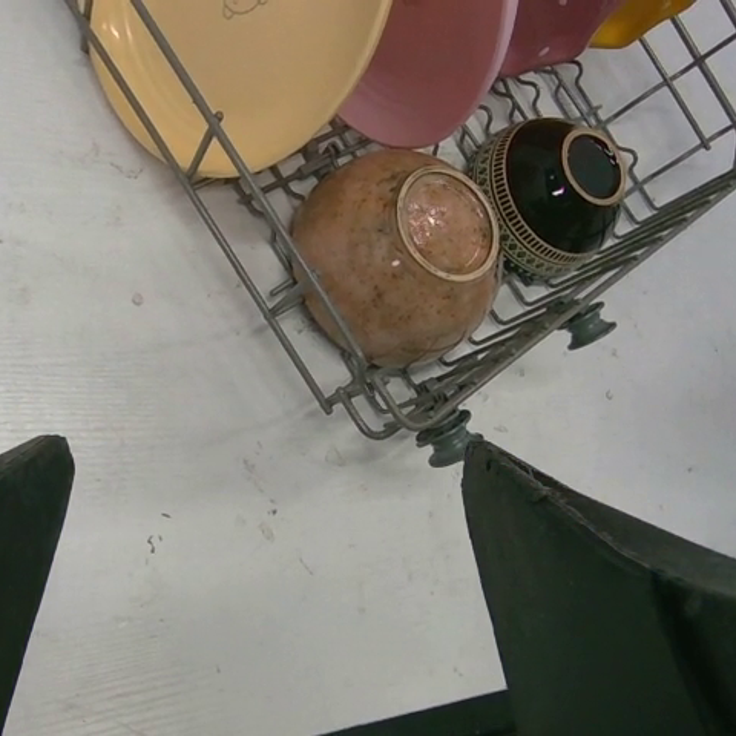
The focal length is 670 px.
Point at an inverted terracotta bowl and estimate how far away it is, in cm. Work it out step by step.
Position in the image: (393, 253)
Edges: (382, 150), (406, 365)
Size in the image = √((406 − 382)² + (365 − 150)²) = 216 px
Actual size ≈ 12.0 cm
Distance = focal length × actual size ÷ size in the image = 670 × 12.0 ÷ 216 = 37.2 cm
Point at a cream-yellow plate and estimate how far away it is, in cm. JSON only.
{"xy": [256, 69], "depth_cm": 33.1}
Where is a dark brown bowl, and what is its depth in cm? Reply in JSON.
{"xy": [554, 177], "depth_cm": 41.3}
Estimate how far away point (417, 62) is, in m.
0.367
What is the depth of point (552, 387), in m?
0.459
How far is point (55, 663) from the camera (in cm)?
31.2
